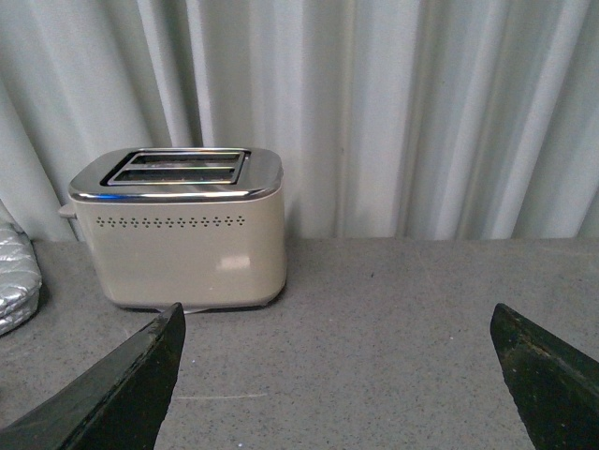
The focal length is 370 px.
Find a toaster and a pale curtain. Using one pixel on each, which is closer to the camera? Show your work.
Toaster: pixel (182, 231), depth ≈ 42.9 cm
Pale curtain: pixel (403, 112), depth ≈ 55.2 cm
Depths: 42.9 < 55.2
Closer to the camera: toaster
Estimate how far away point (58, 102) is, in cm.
56.9
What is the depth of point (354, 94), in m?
0.59
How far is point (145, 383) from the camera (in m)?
0.08
